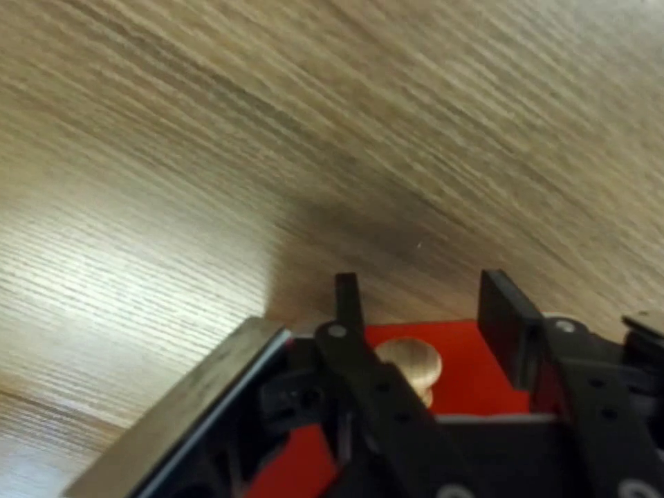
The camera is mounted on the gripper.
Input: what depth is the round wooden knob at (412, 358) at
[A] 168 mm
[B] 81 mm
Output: A
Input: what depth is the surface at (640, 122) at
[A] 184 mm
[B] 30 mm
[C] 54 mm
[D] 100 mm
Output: A
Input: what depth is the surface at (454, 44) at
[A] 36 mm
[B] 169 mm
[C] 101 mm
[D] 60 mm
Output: B
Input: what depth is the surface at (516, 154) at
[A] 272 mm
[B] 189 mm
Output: B
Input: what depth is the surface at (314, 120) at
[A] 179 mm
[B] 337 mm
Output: A
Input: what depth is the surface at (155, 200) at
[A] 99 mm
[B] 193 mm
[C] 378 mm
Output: B
